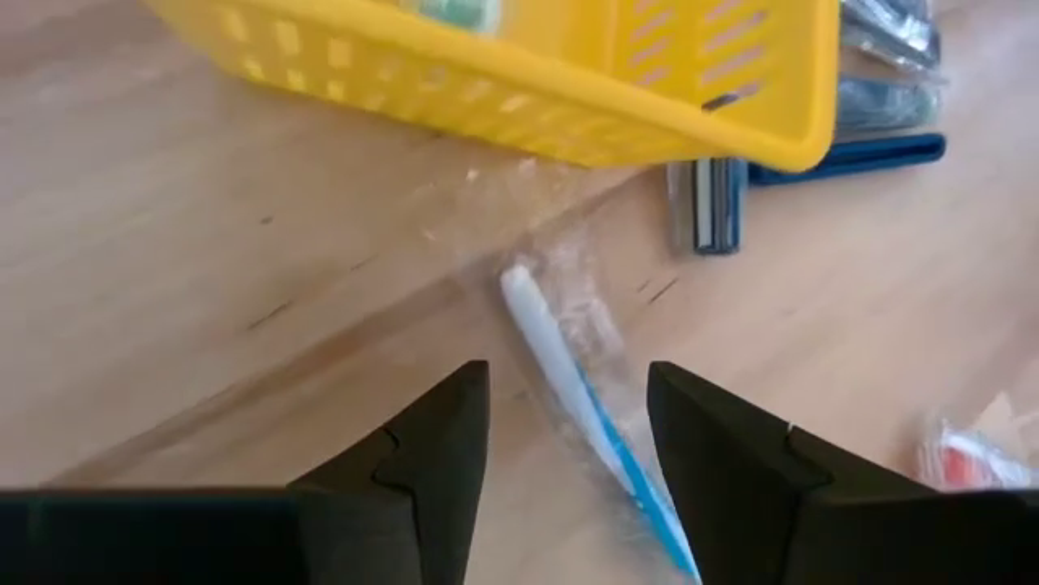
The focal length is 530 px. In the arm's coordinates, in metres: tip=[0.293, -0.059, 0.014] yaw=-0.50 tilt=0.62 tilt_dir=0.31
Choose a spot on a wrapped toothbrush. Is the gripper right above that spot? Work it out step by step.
Wrapped toothbrush: pixel (577, 408)
Spot straight below the gripper: (540, 384)
Offset right in the picture ≈ 0.009 m
Offset up in the picture ≈ -0.006 m
Picture right, in the arm's axes = (cos(yaw), sin(yaw)) = (cos(-0.50), sin(-0.50)) = (0.878, -0.479)
Picture up, in the arm's axes = (-sin(yaw), cos(yaw)) = (0.479, 0.878)
Move = offset right * picture right + offset up * picture up = 0.009 * (0.878, -0.479) + (-0.006) * (0.479, 0.878) = (0.005, -0.010) m
Goal = tip + move = (0.293, -0.059) + (0.005, -0.010) = (0.298, -0.069) m
Length of the move = sqrt(0.005^2 + (-0.010)^2) = 0.011 m
Lined up (within 0.02 m)? 0.011 < 0.02, so yes
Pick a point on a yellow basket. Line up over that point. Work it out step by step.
Yellow basket: pixel (536, 73)
Spot straight below the gripper: (540, 384)
Offset right in the picture ≈ -0.029 m
Offset up in the picture ≈ 0.042 m
Picture right, in the arm's axes = (cos(yaw), sin(yaw)) = (cos(-0.50), sin(-0.50)) = (0.878, -0.479)
Picture up, in the arm's axes = (-sin(yaw), cos(yaw)) = (0.479, 0.878)
Move = offset right * picture right + offset up * picture up = -0.029 * (0.878, -0.479) + 0.042 * (0.479, 0.878) = (-0.005, 0.051) m
Goal = tip + move = (0.293, -0.059) + (-0.005, 0.051) = (0.288, -0.008) m
Length of the move = sqrt((-0.005)^2 + 0.051^2) = 0.051 m
Lined up to begin with (within 0.02 m)? 0.051 >= 0.02, so no
